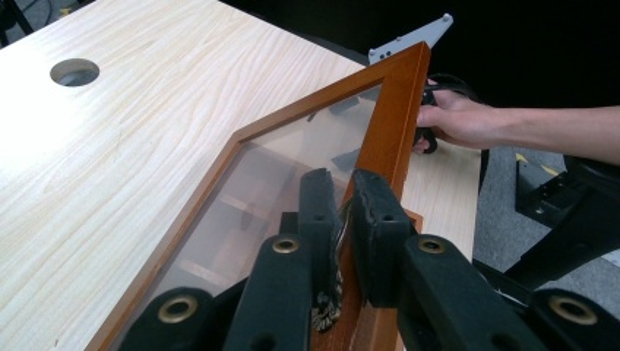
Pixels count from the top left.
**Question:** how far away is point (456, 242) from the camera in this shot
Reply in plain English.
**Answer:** The camera is 37.1cm from point (456, 242).

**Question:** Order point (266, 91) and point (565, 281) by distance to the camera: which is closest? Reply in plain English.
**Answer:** Point (266, 91) is closer.

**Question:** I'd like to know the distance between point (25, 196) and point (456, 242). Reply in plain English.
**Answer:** It's about 44.5cm.

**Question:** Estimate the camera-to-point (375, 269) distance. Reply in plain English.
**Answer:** 7.9cm from the camera.

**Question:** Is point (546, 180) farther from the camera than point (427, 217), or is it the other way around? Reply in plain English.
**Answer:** Point (546, 180) is more distant.

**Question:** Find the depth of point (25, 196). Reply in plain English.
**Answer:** The depth is 29.0cm.

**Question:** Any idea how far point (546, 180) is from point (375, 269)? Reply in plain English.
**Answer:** ~182.3cm

